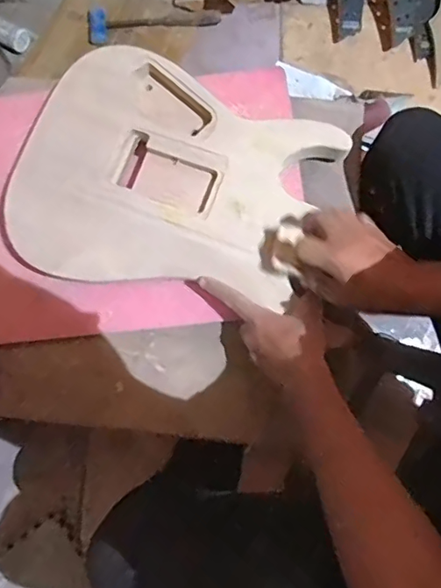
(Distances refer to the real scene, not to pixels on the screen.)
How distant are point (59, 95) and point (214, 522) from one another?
49.9 cm

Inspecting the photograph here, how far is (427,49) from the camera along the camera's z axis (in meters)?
1.053

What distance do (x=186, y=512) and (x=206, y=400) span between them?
13.4cm

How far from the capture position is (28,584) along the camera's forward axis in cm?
101.1

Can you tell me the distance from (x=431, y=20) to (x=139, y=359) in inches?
37.86

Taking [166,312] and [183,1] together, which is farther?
[183,1]

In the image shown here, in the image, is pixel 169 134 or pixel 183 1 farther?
pixel 183 1

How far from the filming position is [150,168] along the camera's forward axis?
24.12 inches

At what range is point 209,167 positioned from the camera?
2.024 feet

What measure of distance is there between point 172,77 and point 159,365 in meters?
0.364

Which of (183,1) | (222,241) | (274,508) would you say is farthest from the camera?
(183,1)

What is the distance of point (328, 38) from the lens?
1.095 m

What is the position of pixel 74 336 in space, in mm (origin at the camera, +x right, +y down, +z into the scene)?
(-177, 49, 638)

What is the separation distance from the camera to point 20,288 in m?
0.641

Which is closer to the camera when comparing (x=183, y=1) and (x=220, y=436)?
(x=220, y=436)

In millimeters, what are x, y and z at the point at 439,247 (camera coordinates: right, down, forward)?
(235, -51, 533)

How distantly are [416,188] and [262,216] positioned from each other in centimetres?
17.8

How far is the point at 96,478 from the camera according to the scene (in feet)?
3.405

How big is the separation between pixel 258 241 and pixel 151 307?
0.520 ft

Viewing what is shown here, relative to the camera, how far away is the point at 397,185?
1.781 ft

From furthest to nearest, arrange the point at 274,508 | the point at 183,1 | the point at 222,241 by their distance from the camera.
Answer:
the point at 183,1 > the point at 222,241 > the point at 274,508

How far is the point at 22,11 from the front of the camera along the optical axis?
110.6 centimetres

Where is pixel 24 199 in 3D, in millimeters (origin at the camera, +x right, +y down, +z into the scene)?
(-226, -111, 586)
